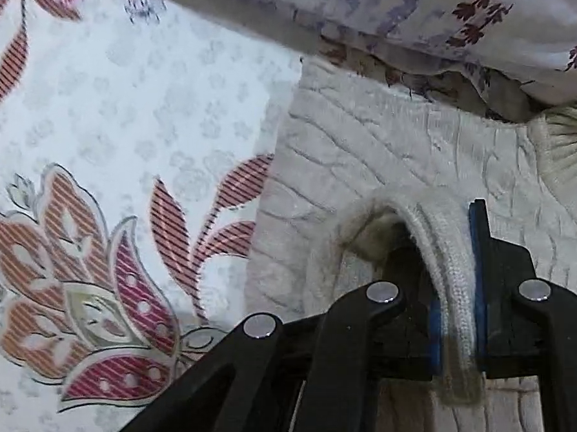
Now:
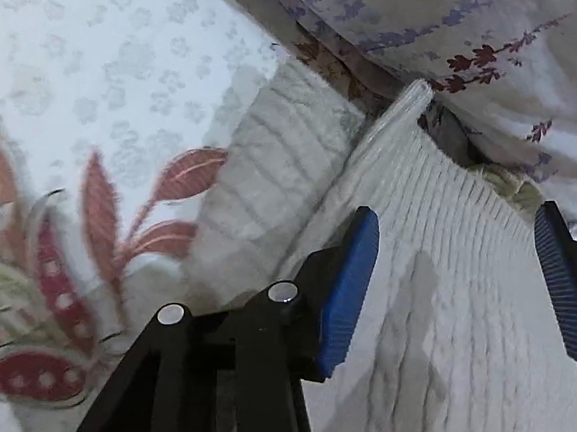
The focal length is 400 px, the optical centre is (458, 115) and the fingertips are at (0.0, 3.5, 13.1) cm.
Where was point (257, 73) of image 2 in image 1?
[291, 84]
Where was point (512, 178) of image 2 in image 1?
[576, 112]
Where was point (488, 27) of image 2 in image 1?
out of view
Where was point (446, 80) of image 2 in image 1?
[462, 32]
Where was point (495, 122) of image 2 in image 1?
[530, 60]
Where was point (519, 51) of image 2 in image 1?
out of view
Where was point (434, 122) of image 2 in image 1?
[481, 84]
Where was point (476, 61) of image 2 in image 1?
[479, 3]
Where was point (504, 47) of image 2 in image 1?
out of view
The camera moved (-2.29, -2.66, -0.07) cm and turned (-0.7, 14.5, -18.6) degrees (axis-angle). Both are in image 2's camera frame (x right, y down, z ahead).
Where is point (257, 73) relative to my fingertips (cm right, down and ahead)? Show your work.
Same point in image 1: (291, 84)
Lens distortion: too large to triangulate
Depth by eye ≈ 13.8 cm
Right of the camera ≈ -7.7 cm
Down from the camera ≈ -1.6 cm
Offset = (right, down, depth) - fingertips = (-7.7, -1.6, 13.8) - (0.0, 3.5, 13.1) = (-7.7, -5.1, 0.7) cm
If I closed now, would that point be between the fingertips? no
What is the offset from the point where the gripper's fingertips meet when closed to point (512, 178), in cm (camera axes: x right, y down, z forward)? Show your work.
Same point in image 1: (576, 112)
Lens distortion: small
Corrected for the turn = (576, 112) rotated by (0.7, -14.5, 18.6) degrees = (469, 128)
Parallax in y = 128 - 178 = -50 px
Pixels from centre = 128 - 115 = 13 px
Depth = (focal length * move down - pixels from centre * move ahead) / parallax = (400 * (-2.66) - 13 * (-0.07)) / (-50) = (-1064 - (-0.91)) / (-50) = -1063.09 / (-50) = 21.3 cm
Right of the camera = (x - centre x) * depth / focal length = (512 - 458) * 21.3 / 400 = 2.9 cm
Down from the camera = (y - centre y) * depth / focal length = (178 - 115) * 21.3 / 400 = 3.4 cm
Offset = (right, down, depth) - fingertips = (2.9, 3.4, 21.3) - (0.0, 3.5, 13.1) = (2.9, -0.1, 8.2) cm
If I closed now, would that point be between the fingertips? no
